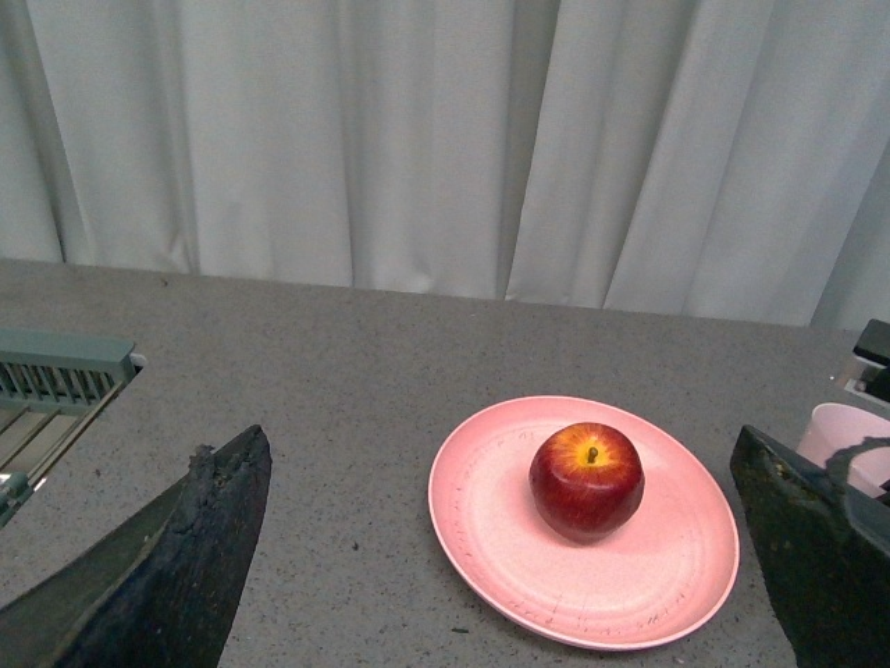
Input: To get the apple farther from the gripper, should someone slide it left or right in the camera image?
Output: Right
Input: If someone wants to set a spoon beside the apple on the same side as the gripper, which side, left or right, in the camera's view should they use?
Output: Left
